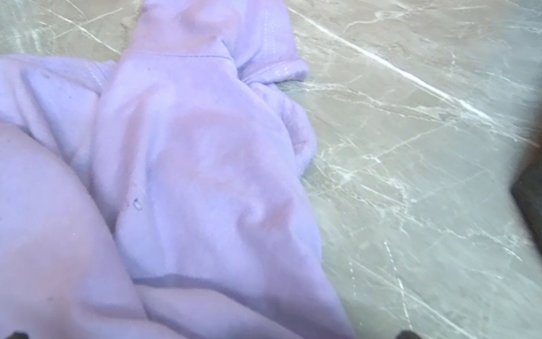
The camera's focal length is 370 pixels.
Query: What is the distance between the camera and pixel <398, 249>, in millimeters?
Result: 189 mm
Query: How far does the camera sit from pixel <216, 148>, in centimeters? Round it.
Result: 18 cm
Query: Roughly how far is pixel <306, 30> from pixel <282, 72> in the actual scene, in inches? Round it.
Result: 3 in
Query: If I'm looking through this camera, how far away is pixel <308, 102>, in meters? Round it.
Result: 0.24 m
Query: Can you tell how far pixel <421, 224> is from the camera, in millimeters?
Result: 198 mm
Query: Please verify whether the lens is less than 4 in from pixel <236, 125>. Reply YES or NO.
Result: NO
